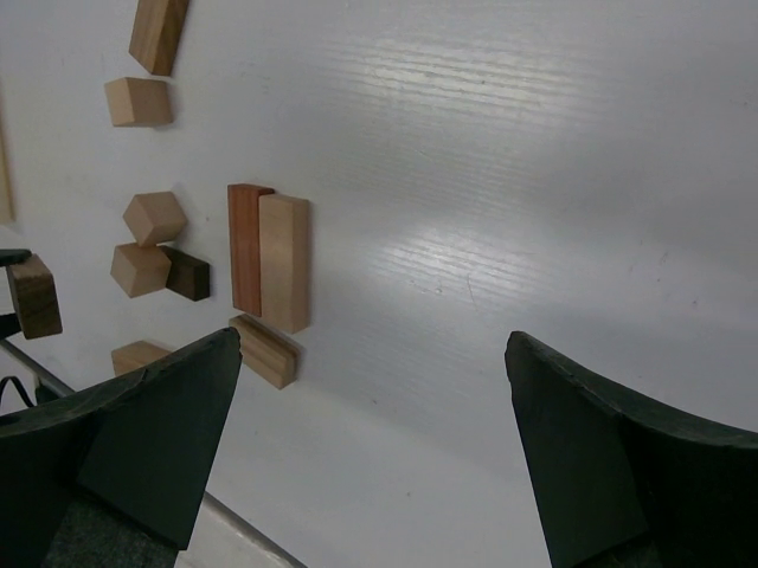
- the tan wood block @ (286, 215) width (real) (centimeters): 3.3
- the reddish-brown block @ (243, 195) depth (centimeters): 30.3
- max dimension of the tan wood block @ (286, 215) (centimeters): 8.9
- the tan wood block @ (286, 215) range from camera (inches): 11.4
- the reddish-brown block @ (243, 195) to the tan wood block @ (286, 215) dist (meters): 0.037
